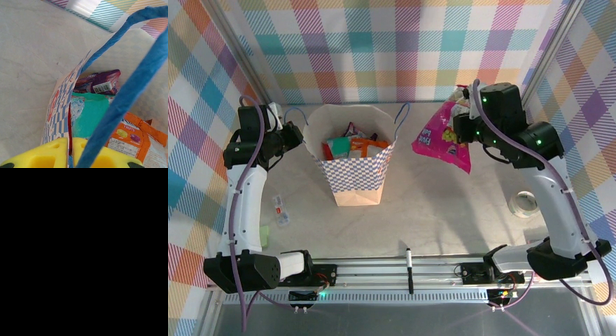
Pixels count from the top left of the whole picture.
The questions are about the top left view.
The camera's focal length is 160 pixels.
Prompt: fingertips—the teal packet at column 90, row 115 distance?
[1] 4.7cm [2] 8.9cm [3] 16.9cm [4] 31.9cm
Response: 3

